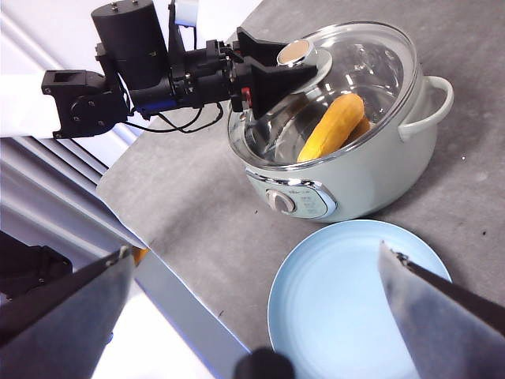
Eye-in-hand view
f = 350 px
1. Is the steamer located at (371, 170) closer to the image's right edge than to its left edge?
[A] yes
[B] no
A
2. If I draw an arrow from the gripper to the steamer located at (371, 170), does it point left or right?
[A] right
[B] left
A
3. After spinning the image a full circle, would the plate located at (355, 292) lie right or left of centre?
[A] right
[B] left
A
